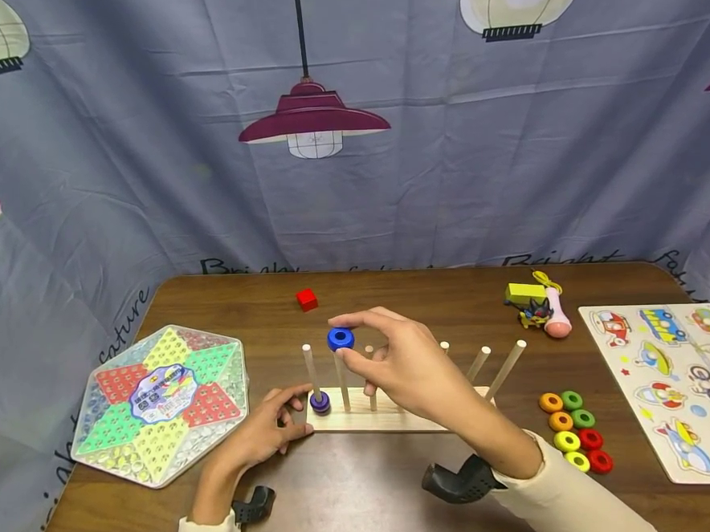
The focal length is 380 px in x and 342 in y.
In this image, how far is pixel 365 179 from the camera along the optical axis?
588 millimetres

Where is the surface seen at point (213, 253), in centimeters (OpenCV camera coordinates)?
(-28.3, -2.8, 73.9)

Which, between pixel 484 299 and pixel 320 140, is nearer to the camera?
pixel 320 140

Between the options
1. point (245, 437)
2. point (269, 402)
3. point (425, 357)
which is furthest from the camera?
point (269, 402)

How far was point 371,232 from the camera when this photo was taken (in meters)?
0.68

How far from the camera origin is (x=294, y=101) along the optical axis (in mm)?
483

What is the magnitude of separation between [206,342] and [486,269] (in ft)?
1.84

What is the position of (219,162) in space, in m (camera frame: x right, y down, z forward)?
(-0.199, -0.169, 0.547)

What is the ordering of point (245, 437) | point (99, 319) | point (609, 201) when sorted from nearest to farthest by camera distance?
point (245, 437) < point (99, 319) < point (609, 201)

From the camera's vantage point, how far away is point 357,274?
0.78 metres

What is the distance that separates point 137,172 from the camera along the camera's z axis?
56.4 cm

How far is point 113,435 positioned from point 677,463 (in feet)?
2.55

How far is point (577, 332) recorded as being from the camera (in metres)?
0.65

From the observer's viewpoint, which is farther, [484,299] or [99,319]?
[484,299]

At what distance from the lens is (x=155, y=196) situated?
0.61 m

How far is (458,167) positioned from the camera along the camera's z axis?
58.1cm

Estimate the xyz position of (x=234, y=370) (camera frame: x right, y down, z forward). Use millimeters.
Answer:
(-200, 193, 614)

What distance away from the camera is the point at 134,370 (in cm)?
61.5

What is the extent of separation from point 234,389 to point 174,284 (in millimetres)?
309

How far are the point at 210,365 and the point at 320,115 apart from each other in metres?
0.47

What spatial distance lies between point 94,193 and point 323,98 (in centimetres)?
38.8

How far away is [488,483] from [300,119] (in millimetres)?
495

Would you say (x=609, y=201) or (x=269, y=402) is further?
(x=609, y=201)
